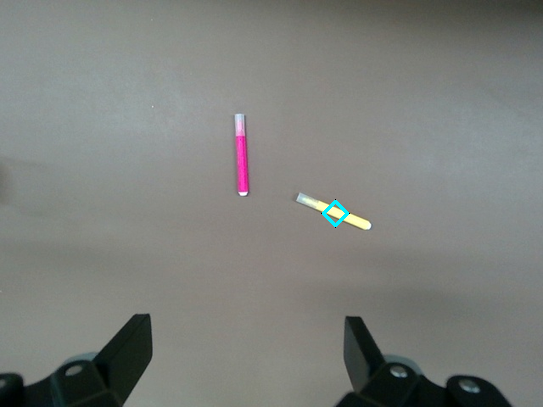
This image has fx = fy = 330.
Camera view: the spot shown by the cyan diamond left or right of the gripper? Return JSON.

{"estimate": "right"}

